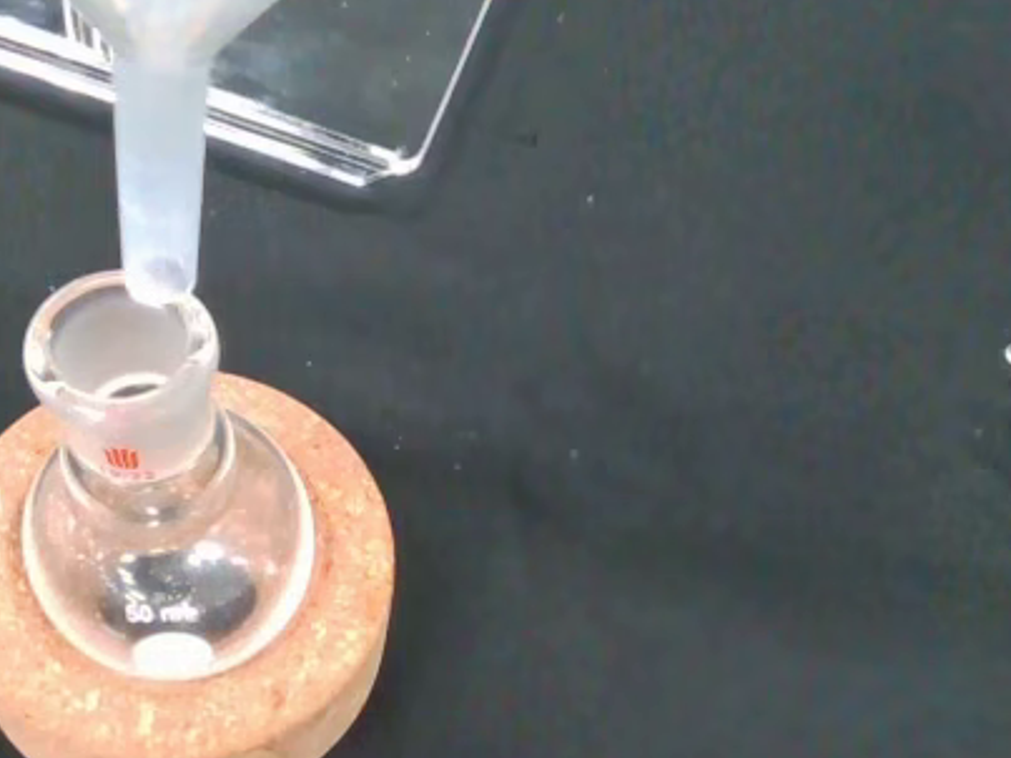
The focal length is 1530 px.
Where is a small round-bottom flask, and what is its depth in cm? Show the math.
Location: (164, 515)
Opposite edges: (41, 474), (300, 478)
Size in the image = √((300 − 41)² + (478 − 474)²) = 259 px
True size ≈ 4.3 cm
Depth = focal length × true size / size in the image = 1530 × 4.3 / 259 = 25.4 cm
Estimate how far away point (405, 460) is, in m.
0.32
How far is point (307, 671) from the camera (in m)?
0.27
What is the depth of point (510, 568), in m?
0.31
